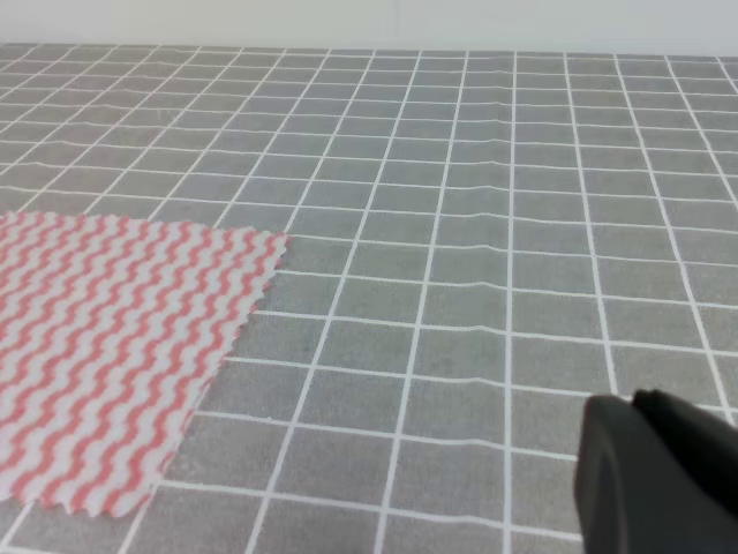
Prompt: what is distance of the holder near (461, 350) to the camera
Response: Not in this picture

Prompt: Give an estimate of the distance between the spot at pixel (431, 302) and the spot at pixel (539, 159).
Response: Roughly 7.5 in

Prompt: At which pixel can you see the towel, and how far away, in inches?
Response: (117, 347), 13.9 in

